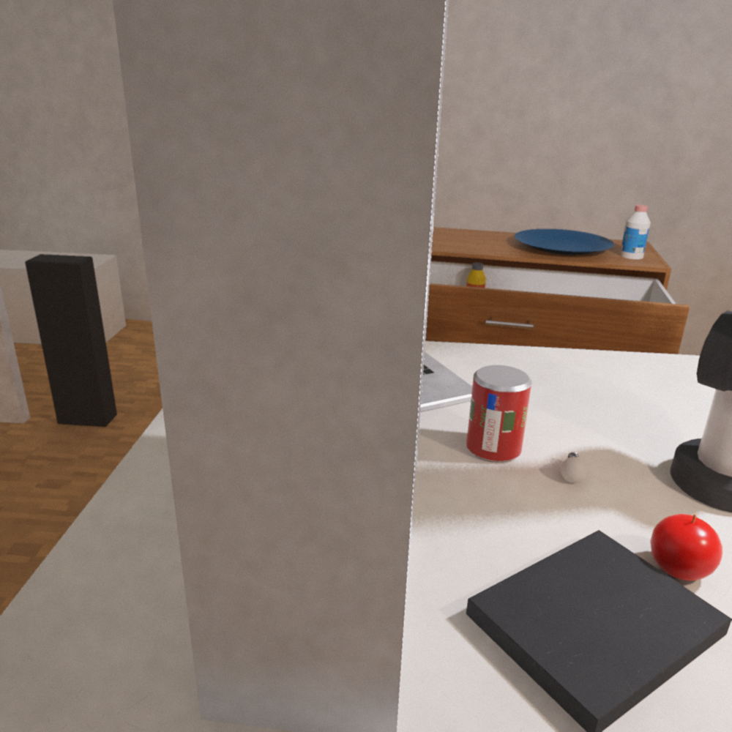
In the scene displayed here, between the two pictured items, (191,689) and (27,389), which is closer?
(191,689)

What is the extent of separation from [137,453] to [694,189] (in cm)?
247.6

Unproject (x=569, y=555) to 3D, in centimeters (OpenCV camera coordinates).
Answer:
(20.5, 19.1, 64.3)

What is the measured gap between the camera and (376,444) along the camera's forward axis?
0.373 metres

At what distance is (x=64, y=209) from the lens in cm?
313.2

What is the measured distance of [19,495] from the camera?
76.22 inches

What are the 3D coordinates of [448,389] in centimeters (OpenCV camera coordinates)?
(12.9, 3.6, 99.7)

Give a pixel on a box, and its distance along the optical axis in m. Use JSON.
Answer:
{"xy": [597, 627], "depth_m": 0.559}

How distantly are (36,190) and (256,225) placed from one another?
329.2 cm

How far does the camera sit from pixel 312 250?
330 mm

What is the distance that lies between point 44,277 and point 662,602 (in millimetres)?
2063

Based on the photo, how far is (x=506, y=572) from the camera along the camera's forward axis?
2.128 ft

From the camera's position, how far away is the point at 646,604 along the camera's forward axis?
23.05 inches

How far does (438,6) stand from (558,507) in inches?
23.70

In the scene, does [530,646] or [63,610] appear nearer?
[530,646]

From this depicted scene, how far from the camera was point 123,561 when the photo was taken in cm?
64.9

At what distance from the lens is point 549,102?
8.250 ft

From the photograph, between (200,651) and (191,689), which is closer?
(200,651)
